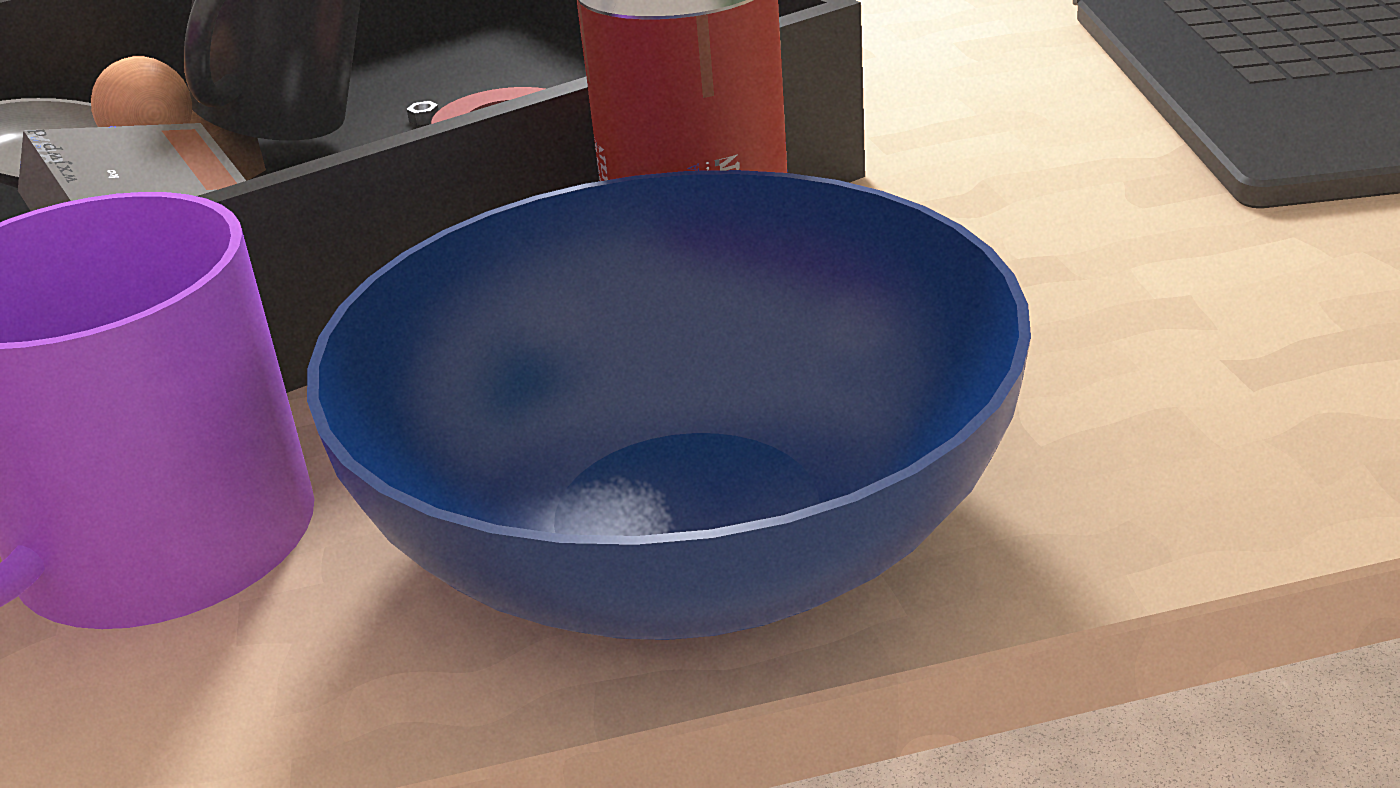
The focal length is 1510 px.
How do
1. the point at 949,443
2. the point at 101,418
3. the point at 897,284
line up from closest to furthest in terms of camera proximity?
the point at 949,443, the point at 101,418, the point at 897,284

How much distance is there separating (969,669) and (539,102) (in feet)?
0.849

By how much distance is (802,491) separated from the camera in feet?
1.463

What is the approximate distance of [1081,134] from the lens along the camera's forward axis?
2.140ft

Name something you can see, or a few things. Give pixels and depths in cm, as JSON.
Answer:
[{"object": "ball", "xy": [140, 94], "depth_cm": 61.3}, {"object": "nut", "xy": [422, 113], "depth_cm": 71.1}]

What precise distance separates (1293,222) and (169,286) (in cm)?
40.2

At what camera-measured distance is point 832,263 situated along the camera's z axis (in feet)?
1.579

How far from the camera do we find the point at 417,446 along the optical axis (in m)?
0.442

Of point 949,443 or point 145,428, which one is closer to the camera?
point 949,443

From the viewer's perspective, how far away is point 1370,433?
454 mm

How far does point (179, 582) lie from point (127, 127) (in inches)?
9.55

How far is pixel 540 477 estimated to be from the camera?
1.507ft

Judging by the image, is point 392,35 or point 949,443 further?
point 392,35

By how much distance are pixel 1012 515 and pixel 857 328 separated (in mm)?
80

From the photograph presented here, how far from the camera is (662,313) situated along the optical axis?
1.629ft

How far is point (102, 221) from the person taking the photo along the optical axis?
1.481 ft

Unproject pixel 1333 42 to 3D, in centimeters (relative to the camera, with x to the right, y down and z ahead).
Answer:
(28.7, -15.9, 68.3)

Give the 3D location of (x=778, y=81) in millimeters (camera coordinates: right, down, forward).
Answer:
(26, -104, 503)
